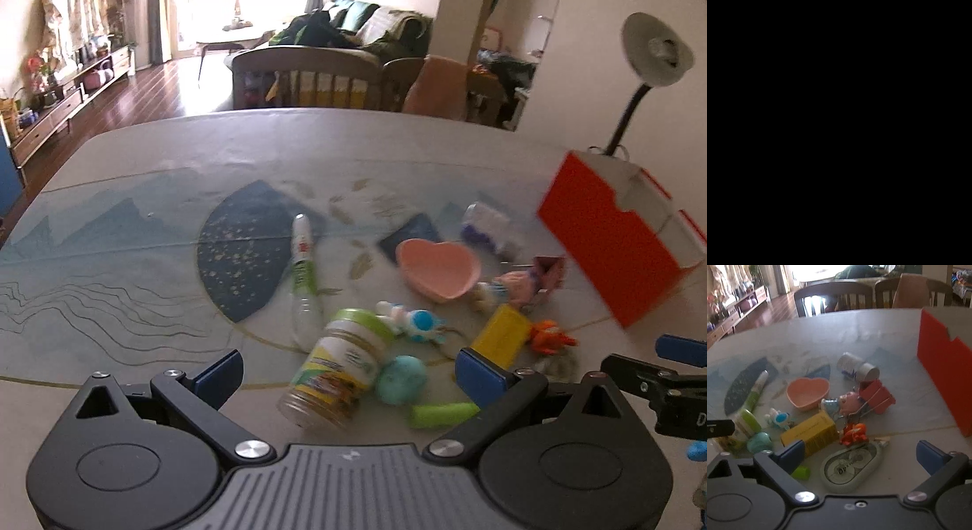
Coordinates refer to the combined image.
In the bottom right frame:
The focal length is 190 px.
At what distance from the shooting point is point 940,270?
1.490 m

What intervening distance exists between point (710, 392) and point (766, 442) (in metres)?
0.280

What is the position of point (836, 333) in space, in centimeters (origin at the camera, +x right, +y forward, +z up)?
(-1.1, 48.1, 16.6)

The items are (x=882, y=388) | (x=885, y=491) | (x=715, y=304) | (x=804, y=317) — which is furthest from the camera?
(x=715, y=304)

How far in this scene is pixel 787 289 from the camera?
421.4cm

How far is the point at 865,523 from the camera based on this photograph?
0.045 metres

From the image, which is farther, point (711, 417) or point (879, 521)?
point (711, 417)

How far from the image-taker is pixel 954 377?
0.228 m

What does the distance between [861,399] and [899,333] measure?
265 mm

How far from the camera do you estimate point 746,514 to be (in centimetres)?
4.6

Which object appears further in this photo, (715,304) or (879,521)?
(715,304)

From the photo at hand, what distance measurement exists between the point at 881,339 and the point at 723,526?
0.449 m

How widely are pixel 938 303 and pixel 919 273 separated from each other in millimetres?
1015

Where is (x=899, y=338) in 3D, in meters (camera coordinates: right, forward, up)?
(0.139, 0.421, 0.140)

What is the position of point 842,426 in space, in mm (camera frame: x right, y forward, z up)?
(5, 271, -41)

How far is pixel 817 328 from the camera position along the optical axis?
52.1 cm

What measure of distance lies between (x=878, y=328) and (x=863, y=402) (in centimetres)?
28.9

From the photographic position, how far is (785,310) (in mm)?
3250

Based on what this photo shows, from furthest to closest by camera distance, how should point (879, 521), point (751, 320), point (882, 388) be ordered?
point (751, 320)
point (882, 388)
point (879, 521)

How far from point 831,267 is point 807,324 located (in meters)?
4.069

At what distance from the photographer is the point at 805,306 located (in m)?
1.024

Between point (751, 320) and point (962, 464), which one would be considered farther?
point (751, 320)

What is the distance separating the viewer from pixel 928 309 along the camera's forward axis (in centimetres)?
28.8
